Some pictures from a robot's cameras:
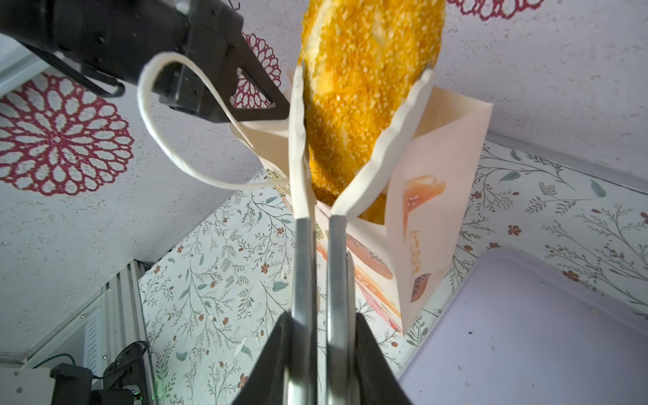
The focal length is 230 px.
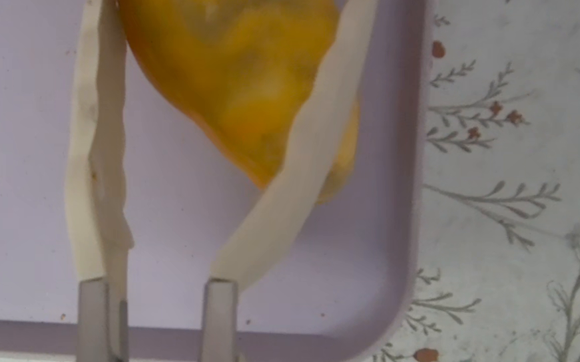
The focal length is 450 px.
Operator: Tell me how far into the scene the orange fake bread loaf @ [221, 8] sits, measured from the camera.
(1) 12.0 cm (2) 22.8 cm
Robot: 1
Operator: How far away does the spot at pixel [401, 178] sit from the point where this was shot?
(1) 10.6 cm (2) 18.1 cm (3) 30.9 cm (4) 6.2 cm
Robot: 2
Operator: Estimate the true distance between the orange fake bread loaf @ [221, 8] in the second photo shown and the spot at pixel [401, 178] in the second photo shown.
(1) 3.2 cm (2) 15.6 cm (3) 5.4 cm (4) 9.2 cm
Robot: 4
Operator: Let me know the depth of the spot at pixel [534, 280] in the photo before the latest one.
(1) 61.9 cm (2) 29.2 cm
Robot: 2
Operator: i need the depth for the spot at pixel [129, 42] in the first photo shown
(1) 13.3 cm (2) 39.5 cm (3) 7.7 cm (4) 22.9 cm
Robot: 1
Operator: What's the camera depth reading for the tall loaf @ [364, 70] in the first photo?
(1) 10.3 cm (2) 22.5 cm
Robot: 1
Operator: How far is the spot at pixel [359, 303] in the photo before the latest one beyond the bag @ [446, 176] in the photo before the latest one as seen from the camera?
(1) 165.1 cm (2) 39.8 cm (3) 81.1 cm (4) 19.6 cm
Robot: 4
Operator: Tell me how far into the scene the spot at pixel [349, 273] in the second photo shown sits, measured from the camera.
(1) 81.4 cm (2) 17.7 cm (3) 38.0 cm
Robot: 2
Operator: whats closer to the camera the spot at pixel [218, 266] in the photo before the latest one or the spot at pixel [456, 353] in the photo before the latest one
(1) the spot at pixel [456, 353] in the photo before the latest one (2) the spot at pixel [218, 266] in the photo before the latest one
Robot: 1
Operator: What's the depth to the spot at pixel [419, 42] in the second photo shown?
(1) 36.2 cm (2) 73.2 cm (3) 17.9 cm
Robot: 3
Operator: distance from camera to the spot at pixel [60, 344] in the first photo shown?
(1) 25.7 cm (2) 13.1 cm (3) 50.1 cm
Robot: 3
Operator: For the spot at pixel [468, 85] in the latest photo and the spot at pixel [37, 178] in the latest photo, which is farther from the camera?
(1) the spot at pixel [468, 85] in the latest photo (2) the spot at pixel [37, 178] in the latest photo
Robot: 1
